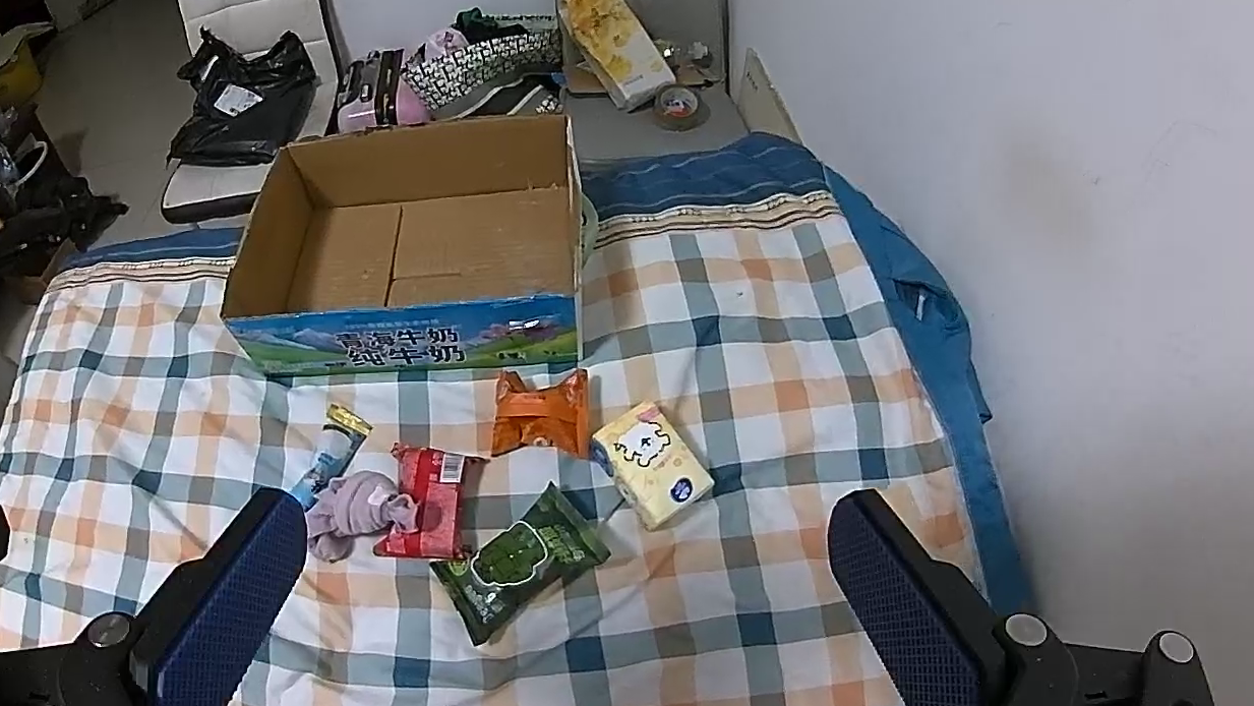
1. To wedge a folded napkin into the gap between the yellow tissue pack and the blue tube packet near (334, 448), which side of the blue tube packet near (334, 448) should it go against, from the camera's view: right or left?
Right
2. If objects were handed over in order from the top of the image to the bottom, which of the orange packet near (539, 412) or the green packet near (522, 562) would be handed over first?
The orange packet
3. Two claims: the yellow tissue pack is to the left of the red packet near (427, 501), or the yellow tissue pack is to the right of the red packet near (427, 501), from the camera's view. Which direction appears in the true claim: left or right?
Right
